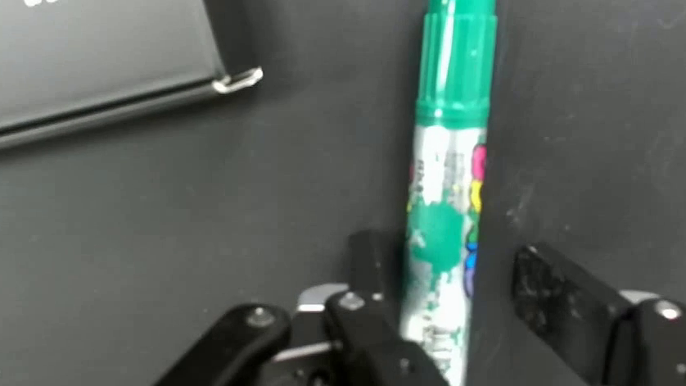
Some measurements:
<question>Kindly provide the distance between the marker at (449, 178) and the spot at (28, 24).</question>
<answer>The spot at (28, 24) lies at a distance from the marker at (449, 178) of about 10 centimetres.</answer>
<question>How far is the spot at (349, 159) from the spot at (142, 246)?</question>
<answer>The direct distance between the spot at (349, 159) and the spot at (142, 246) works out to 7 centimetres.</answer>
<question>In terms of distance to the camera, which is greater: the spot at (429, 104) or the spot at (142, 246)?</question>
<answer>When the spot at (429, 104) and the spot at (142, 246) are compared by camera distance, the farther is the spot at (142, 246).</answer>
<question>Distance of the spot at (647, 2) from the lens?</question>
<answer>The spot at (647, 2) appears at a camera distance of 14 centimetres.</answer>
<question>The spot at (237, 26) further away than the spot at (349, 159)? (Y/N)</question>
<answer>N.</answer>
